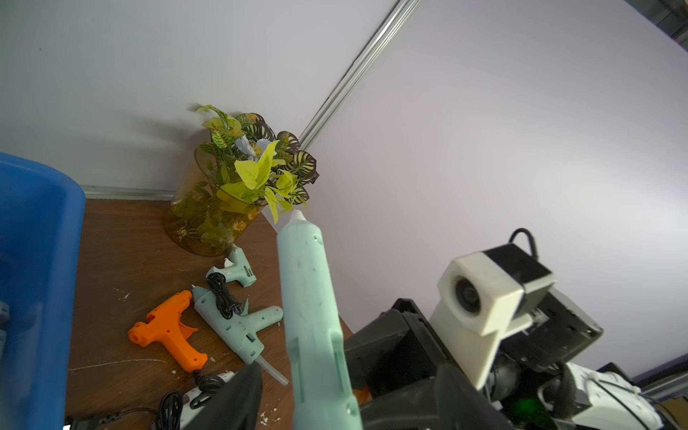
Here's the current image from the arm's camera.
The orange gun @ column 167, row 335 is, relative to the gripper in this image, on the left.
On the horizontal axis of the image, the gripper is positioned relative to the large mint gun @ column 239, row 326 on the right.
